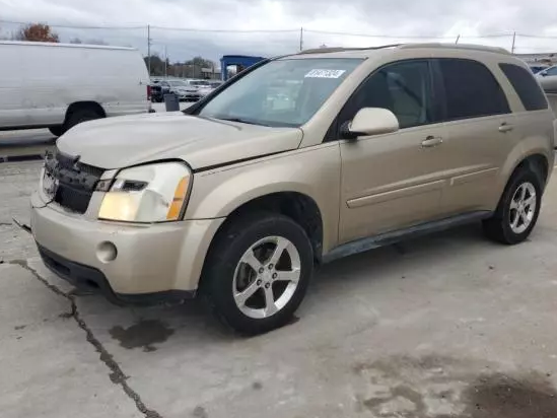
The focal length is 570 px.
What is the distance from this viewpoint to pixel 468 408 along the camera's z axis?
2.81 meters

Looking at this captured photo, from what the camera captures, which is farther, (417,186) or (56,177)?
(417,186)

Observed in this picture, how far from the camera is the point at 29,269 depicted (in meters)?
4.58

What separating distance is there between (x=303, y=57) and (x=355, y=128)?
120 centimetres

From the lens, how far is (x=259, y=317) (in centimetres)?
349

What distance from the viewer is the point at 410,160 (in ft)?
13.7

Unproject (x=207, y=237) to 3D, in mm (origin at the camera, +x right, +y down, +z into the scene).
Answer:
(-392, 160, 3158)

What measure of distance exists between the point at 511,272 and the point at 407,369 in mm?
2009

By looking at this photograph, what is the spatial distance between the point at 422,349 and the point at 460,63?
2518mm

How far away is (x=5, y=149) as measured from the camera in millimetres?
11981

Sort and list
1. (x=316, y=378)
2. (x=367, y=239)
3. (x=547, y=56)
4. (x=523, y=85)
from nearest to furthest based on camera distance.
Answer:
(x=316, y=378)
(x=367, y=239)
(x=523, y=85)
(x=547, y=56)

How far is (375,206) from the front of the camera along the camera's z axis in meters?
4.02

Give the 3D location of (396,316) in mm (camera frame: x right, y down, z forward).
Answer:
(798, 726, 3853)

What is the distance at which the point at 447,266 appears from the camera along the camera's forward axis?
4.83m

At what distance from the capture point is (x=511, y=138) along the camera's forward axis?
4.99 meters

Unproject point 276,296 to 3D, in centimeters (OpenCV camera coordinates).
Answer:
(-1, 56, 365)

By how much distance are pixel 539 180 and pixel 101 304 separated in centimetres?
412

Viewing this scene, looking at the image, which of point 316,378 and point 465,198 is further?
point 465,198

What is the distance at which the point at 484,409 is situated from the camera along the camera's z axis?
2.80 m

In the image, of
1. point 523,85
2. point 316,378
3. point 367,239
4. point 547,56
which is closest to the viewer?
point 316,378

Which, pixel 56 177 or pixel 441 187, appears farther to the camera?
pixel 441 187

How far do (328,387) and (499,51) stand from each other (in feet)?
12.2

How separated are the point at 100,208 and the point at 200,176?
1.86 ft
